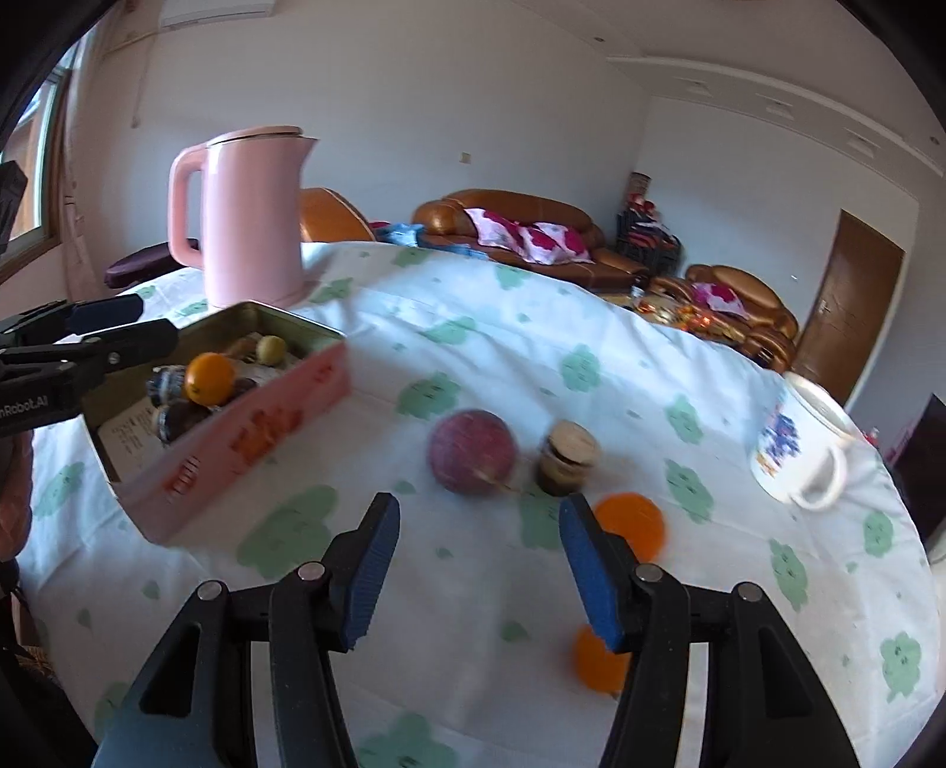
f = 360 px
### Guess the length of the small jar located at [569, 454].
4.7 cm

### Tell me if the small jar located at [569, 454] would slide into a 2 cm opening without touching the sides. Reply YES or NO.
NO

### I'd like to know which is nearer the camera: the mug or the small orange located at [208, 377].
the small orange

